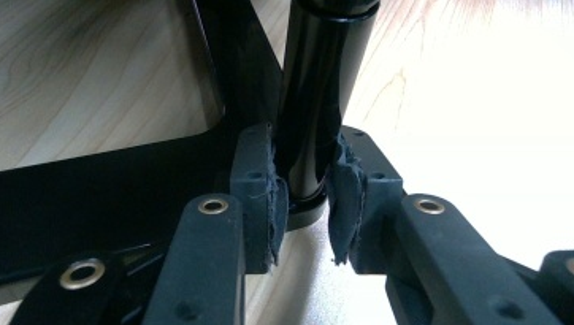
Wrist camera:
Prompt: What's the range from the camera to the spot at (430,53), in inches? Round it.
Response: Estimated at 7 inches.

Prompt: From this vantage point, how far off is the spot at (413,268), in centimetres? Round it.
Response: 7 centimetres from the camera.

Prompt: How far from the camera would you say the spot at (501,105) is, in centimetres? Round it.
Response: Approximately 16 centimetres.

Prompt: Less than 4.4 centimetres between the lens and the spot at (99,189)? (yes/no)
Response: no

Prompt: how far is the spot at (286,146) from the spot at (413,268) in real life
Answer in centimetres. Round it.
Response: About 4 centimetres apart.

